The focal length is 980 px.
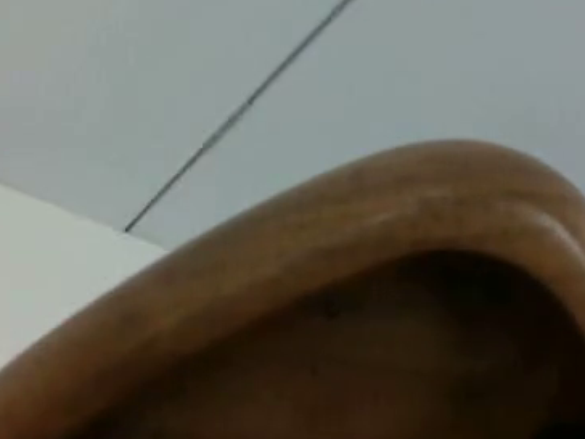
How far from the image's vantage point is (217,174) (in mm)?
599

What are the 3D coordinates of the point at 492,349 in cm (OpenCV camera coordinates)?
(2.7, 1.8, 13.4)

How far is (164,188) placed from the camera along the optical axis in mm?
607

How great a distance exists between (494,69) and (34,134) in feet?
0.854

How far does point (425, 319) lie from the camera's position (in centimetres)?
13.4

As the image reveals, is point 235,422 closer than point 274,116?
Yes

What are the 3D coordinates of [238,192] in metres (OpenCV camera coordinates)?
(-0.034, -0.017, 0.615)

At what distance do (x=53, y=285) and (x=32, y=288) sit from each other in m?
0.015

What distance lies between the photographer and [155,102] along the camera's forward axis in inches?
21.35

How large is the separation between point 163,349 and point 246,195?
0.504 meters

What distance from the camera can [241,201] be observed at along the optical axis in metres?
0.622

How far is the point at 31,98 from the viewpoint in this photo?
21.12 inches

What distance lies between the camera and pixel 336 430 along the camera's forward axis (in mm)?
139

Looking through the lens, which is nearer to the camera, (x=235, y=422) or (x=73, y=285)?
(x=235, y=422)

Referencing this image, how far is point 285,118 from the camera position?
0.561 metres

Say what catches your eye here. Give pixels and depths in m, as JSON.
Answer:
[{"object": "brown wooden cup", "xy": [396, 298], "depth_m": 0.132}]

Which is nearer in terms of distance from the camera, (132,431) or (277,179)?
(132,431)
